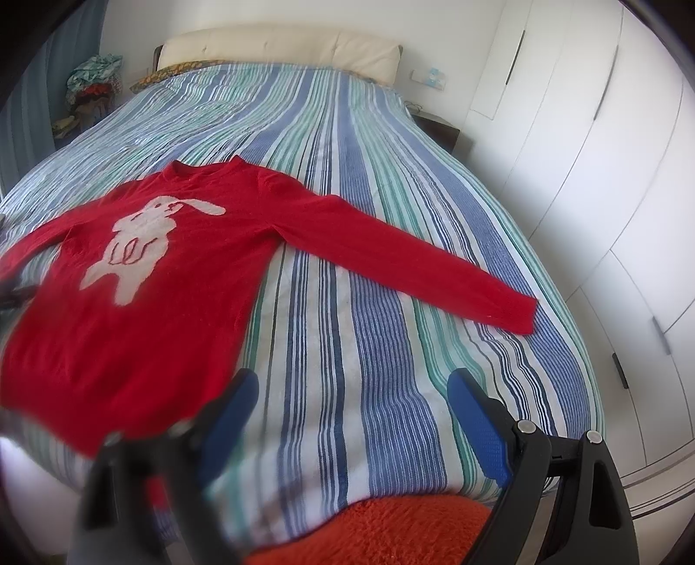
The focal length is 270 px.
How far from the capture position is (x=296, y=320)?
23.7cm

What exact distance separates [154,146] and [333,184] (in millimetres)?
529

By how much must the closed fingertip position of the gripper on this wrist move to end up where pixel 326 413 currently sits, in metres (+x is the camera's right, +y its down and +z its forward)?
(-0.019, 0.049, 0.055)

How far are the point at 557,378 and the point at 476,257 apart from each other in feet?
0.667

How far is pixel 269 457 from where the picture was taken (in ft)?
0.490

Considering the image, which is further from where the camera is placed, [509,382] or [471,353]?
[471,353]

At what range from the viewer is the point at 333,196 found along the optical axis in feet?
1.218

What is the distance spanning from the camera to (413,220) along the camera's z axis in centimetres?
38.9

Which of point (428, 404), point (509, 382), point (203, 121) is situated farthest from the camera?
point (203, 121)

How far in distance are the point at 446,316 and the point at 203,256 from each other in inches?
10.62

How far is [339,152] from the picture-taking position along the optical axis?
517mm

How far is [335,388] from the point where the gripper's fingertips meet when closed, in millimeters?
80

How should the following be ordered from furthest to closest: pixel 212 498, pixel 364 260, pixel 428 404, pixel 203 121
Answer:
pixel 203 121 → pixel 364 260 → pixel 428 404 → pixel 212 498

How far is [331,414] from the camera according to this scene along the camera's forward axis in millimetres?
184

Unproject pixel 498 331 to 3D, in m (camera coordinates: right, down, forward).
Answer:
(0.171, 0.040, 0.274)

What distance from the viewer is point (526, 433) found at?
6.4 centimetres

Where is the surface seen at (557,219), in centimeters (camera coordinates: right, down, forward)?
(91.4, -34.6, 89.2)

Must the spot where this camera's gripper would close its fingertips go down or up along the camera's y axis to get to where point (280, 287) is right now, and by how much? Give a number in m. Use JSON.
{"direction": "up", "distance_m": 0.047}

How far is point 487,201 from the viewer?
0.438 meters

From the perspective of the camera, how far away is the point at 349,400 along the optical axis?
0.639 ft

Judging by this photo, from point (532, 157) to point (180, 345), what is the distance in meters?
1.541

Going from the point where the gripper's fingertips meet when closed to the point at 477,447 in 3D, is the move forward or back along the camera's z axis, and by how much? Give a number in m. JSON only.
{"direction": "back", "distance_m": 0.054}

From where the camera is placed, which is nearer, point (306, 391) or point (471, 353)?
point (306, 391)

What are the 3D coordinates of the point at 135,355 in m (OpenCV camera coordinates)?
(-0.180, 0.048, 0.166)

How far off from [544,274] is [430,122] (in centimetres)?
146.1

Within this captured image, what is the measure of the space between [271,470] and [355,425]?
0.068 metres

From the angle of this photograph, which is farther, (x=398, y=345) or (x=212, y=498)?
(x=398, y=345)
